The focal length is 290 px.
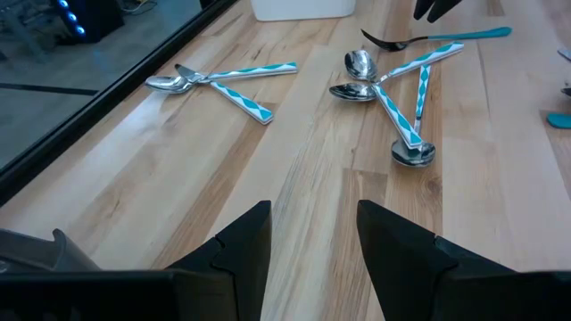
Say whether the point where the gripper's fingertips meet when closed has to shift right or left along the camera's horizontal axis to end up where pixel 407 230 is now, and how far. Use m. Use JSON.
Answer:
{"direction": "right", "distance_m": 0.022}

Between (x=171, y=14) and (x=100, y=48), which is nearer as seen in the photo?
(x=100, y=48)

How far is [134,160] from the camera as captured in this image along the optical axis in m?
0.310

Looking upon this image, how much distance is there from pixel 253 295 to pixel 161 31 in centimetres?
316.3

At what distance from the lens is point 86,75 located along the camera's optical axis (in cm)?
230.3

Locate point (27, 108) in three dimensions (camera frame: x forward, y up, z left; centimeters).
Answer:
(206.6, 39.8, 188.6)

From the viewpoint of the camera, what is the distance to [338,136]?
0.294 metres

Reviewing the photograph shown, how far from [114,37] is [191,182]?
3.239 metres

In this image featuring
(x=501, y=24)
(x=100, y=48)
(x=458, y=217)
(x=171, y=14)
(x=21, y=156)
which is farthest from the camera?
(x=171, y=14)

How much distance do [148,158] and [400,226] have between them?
0.958ft

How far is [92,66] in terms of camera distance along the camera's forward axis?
2.405m

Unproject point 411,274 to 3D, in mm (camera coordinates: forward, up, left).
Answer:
(69, -27, -29)

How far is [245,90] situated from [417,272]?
342 mm

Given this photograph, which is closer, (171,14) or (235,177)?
(235,177)

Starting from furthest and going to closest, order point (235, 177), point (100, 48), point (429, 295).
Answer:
point (100, 48), point (235, 177), point (429, 295)

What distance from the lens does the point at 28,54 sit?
274.1 cm

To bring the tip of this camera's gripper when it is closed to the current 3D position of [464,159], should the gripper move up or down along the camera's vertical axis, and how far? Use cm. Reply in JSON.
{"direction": "up", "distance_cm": 2.3}

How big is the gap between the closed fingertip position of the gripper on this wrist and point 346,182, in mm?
150

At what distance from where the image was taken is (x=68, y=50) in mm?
2715

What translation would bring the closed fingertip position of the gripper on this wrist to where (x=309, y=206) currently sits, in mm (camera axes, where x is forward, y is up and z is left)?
(132, -17, -7)

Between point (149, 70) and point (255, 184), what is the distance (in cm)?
29.4

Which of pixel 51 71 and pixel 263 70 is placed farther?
pixel 51 71

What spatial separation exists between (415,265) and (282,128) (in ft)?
0.843

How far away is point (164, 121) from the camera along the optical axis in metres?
0.351

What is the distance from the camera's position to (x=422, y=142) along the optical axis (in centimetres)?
25.7

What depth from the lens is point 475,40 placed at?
1.269ft

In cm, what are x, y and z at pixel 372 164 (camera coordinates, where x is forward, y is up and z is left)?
(26.3, -0.1, -7.6)
